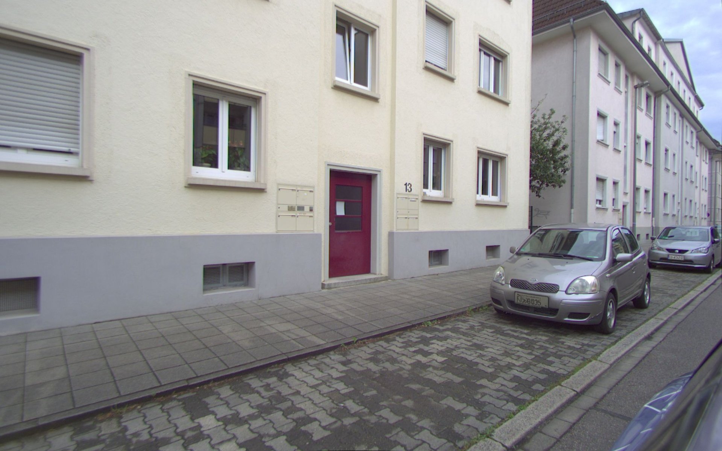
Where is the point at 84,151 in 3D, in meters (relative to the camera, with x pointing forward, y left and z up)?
(4.64, 3.38, 0.83)

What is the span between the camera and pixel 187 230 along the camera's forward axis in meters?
5.45

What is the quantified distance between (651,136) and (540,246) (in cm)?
2393

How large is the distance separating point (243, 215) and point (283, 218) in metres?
0.71

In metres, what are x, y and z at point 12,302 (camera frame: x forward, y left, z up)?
(4.39, 4.05, -0.92)

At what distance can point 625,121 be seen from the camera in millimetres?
20384

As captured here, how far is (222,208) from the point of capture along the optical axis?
18.9ft

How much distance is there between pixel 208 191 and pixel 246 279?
4.97 feet

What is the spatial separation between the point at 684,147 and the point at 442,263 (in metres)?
33.2

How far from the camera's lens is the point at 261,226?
20.3 ft

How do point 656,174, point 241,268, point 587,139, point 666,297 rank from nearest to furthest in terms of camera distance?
point 241,268 < point 666,297 < point 587,139 < point 656,174

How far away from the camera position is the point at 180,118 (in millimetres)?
5362

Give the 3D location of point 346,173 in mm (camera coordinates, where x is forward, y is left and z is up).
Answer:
(7767, 201, 950)

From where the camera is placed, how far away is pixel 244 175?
621 cm

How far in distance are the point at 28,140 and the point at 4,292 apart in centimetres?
171

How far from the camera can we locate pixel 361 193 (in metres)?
8.12

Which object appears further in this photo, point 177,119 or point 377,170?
point 377,170

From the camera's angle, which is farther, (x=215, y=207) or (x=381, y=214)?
(x=381, y=214)

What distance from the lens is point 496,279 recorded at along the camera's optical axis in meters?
6.13

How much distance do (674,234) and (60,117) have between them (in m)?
18.4

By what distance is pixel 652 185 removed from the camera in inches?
966

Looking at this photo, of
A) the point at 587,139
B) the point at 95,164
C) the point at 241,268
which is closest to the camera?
the point at 95,164

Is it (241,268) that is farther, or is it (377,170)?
(377,170)
